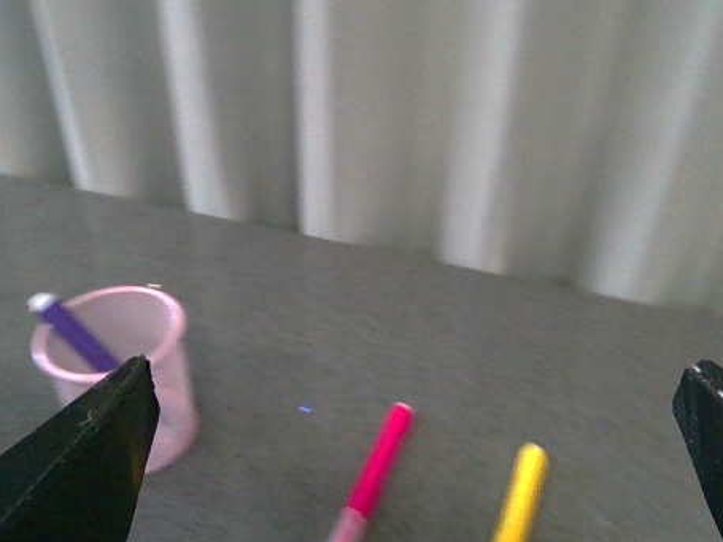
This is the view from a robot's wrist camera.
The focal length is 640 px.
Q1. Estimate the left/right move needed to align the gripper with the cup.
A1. Just about 6.1 inches to the left.

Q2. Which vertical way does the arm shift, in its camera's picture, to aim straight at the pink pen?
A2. That's a move down.

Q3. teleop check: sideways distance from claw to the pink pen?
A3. That's 0.4 inches to the left.

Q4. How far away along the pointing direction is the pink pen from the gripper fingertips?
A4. Roughly 6.5 inches.

